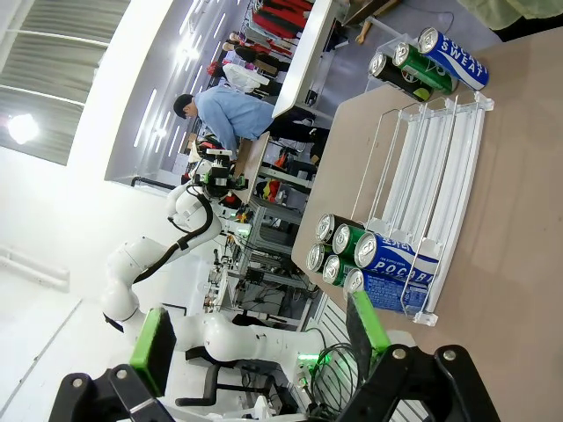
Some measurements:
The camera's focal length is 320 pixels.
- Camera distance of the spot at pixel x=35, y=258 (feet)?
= 12.1
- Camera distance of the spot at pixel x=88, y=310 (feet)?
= 12.2
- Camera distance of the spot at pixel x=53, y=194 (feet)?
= 12.0
